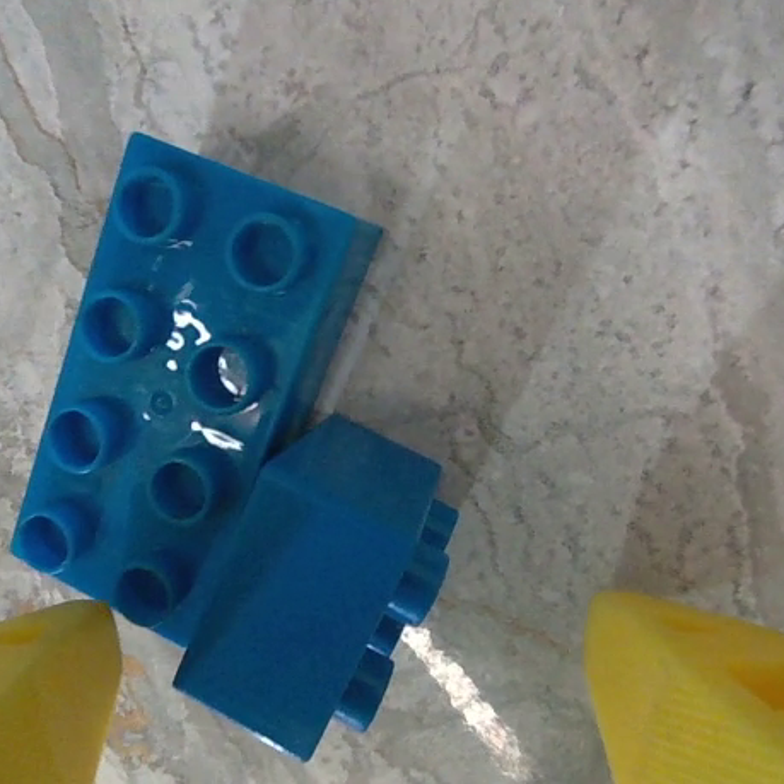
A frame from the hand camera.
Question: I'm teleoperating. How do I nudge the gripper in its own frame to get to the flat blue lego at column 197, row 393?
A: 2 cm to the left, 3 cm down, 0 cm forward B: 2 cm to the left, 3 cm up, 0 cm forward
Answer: B

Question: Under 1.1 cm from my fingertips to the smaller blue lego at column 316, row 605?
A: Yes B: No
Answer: B

